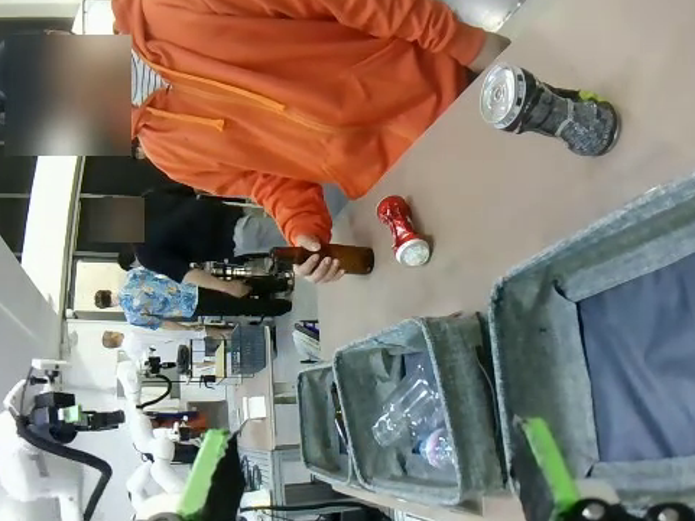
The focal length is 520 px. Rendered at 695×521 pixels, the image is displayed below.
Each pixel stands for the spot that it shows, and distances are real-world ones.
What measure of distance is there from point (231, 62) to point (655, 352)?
0.708 metres

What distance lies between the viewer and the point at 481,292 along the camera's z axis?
640mm

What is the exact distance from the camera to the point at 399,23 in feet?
2.481

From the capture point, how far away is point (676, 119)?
37.2 centimetres

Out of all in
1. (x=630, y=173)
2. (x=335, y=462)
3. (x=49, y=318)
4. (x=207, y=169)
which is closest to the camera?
(x=630, y=173)

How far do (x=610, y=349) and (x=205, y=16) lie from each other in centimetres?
71.6

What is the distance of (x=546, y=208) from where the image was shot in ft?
1.741

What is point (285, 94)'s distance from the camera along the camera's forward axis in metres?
0.802

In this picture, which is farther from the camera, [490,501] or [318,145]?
[318,145]

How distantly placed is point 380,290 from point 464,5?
1883mm

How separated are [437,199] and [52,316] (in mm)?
5494

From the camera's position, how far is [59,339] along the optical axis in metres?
5.304

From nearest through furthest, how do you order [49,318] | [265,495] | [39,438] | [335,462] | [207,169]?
[39,438], [207,169], [335,462], [265,495], [49,318]

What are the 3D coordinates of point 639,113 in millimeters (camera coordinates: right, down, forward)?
(264, -138, 411)

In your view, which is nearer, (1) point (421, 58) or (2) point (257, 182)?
(1) point (421, 58)

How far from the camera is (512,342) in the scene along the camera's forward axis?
47.8cm

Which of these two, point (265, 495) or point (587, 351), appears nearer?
point (587, 351)

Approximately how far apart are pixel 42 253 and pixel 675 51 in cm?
631.7

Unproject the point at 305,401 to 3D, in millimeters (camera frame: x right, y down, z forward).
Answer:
(-91, 302, 1082)

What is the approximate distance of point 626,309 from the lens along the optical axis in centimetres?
41.7

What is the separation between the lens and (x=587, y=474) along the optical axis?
42.9 centimetres

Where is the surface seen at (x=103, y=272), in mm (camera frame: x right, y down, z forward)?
(-2879, 111, 5687)

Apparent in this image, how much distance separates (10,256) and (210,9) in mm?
3914
